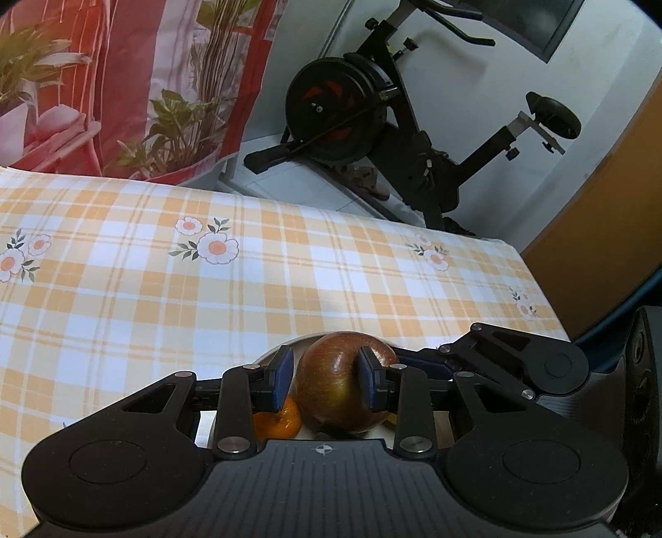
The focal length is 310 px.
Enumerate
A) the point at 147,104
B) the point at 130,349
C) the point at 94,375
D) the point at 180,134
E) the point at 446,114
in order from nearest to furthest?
the point at 94,375
the point at 130,349
the point at 147,104
the point at 180,134
the point at 446,114

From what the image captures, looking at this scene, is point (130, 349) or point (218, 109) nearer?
point (130, 349)

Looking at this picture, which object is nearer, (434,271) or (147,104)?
(434,271)

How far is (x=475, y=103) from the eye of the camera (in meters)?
1.02

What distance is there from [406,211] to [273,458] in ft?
4.65

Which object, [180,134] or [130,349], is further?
[180,134]

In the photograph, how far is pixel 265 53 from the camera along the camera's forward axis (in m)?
0.65

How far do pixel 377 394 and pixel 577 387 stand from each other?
11.8 centimetres

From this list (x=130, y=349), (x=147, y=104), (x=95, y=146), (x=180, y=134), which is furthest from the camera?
(x=180, y=134)

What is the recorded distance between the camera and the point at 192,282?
0.776 ft

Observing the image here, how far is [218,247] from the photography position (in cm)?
27.0

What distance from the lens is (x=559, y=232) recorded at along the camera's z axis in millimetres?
616

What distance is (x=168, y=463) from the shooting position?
1.97 inches

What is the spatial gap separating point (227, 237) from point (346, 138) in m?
1.04

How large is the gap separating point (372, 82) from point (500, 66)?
558 mm

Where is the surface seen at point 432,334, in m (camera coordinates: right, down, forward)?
(0.109, 0.055, 0.297)

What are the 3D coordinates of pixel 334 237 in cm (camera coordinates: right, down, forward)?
(1.2, -4.7, 33.8)

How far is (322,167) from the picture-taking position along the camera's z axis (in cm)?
134.5

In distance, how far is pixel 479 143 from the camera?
109.9 cm

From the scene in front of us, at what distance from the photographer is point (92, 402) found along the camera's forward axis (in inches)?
5.85

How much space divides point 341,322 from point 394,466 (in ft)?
0.70

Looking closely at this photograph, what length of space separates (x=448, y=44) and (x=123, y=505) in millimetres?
1480

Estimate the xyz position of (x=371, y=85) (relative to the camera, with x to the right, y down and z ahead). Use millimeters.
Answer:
(175, -714, 963)
